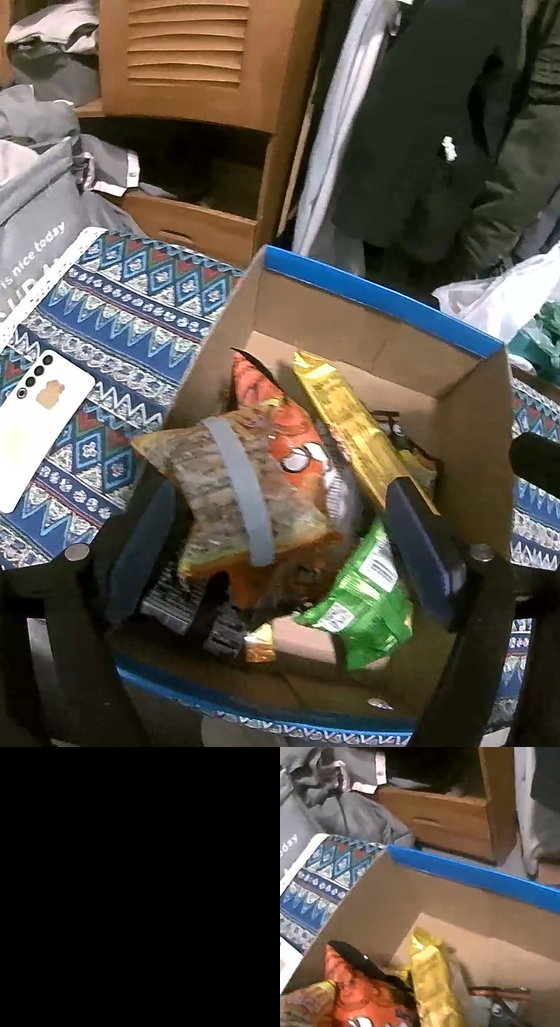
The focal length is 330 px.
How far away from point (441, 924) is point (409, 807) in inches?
22.62

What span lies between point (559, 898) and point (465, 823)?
59.1cm

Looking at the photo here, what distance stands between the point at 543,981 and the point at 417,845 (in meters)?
0.736

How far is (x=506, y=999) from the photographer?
0.267 m

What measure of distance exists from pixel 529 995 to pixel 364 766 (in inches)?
31.26

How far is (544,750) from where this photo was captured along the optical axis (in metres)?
0.433

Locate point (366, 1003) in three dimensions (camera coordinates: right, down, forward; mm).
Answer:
(-40, 80, 222)

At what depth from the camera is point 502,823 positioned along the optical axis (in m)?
0.781

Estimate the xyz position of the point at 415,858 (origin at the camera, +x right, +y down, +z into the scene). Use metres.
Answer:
(-0.005, -0.026, 0.300)

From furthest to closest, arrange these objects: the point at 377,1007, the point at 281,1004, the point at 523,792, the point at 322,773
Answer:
the point at 322,773
the point at 523,792
the point at 377,1007
the point at 281,1004

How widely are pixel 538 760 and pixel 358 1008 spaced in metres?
0.425

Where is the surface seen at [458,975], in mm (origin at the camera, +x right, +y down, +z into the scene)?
(31, 73, 263)

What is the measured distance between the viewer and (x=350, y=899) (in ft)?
0.954

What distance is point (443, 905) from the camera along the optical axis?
33.9cm

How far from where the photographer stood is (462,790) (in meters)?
0.930

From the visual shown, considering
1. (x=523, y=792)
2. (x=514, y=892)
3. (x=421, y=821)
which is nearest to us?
(x=514, y=892)

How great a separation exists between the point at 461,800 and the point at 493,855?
170 millimetres

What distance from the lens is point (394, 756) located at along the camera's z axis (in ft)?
3.029

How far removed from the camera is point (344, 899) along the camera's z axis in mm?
286

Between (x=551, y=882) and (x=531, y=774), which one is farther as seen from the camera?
(x=551, y=882)

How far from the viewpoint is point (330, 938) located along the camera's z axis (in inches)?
11.08

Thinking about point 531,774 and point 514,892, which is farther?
point 531,774

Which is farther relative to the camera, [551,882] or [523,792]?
[551,882]
